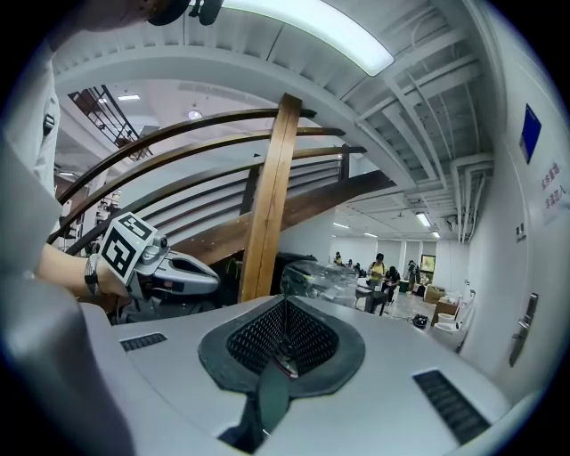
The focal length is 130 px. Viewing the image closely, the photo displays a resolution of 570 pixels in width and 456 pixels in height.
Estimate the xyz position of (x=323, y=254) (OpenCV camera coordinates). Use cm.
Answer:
(76.9, 51.7, 271.4)

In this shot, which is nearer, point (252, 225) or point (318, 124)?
point (252, 225)

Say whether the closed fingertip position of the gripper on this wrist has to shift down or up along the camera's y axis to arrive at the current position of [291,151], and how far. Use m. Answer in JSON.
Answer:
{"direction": "up", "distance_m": 0.539}

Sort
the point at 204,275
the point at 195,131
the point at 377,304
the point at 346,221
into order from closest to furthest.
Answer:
1. the point at 204,275
2. the point at 195,131
3. the point at 377,304
4. the point at 346,221

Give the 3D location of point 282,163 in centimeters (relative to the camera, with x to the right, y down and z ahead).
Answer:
(-2.4, -39.0, 74.5)

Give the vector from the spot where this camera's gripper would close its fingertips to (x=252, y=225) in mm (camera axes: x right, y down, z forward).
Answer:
(-169, -72, 571)

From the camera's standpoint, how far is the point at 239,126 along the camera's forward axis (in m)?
1.802

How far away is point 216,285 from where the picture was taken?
0.670 ft

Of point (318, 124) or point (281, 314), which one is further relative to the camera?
point (318, 124)

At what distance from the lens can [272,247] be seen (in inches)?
27.97

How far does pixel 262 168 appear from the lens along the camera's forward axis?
73.5 centimetres

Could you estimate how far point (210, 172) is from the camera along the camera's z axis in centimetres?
63.3

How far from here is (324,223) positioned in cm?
275.0

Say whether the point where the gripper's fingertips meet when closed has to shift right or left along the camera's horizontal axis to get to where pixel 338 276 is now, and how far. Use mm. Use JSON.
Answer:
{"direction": "right", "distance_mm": 459}

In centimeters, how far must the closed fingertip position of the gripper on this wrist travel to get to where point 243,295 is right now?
64.3

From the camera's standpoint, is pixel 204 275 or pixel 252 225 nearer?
pixel 204 275

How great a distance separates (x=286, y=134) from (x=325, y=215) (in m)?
2.191

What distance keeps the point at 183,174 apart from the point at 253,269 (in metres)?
2.029

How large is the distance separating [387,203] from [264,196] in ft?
9.753

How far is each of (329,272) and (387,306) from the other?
13.880 ft

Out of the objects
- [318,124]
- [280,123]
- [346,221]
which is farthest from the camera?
[346,221]

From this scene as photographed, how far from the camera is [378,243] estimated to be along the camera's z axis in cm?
460.0

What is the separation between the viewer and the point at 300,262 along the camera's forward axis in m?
1.381

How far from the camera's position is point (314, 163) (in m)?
2.665

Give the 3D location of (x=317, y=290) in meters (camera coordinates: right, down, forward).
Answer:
(0.247, 0.493, 1.011)

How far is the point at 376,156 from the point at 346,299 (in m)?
1.591

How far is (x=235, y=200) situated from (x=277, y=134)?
1.532 m
